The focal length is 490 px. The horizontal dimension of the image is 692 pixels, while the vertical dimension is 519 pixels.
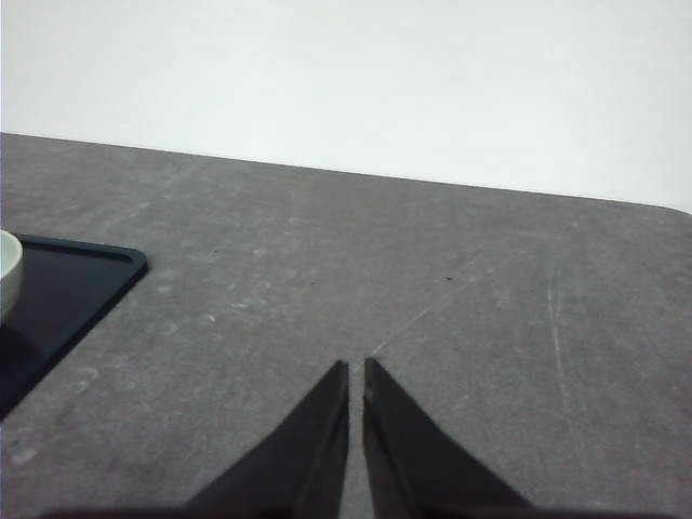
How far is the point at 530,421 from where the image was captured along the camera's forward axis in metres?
0.313

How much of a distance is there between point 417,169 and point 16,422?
0.568 meters

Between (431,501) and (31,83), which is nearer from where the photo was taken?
(431,501)

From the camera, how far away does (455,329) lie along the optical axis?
1.296 ft

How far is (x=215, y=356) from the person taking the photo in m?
0.339

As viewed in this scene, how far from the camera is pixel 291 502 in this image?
67 millimetres

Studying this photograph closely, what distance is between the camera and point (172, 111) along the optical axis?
0.706 meters

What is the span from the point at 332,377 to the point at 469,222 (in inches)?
20.20

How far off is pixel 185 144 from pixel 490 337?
54.4 centimetres

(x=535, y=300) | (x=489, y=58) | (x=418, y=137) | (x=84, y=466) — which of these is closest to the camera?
(x=84, y=466)

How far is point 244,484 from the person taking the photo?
7.2 centimetres

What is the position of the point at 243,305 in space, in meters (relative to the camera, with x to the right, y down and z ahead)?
(-0.090, 0.038, 0.396)

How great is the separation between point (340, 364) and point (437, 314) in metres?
0.298

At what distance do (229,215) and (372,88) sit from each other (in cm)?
27.5

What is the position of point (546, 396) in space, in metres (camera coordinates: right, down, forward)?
(0.131, 0.094, 0.336)

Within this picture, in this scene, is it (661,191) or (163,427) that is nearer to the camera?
(163,427)

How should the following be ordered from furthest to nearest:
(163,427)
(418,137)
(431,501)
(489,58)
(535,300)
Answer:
1. (418,137)
2. (489,58)
3. (535,300)
4. (163,427)
5. (431,501)

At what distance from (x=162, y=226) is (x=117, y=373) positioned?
224 mm

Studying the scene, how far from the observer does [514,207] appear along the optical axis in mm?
664

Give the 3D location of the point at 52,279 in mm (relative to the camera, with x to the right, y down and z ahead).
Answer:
(-245, 17, 397)

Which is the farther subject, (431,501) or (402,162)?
(402,162)

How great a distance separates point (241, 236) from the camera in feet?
1.664

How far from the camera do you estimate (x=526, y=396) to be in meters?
0.334
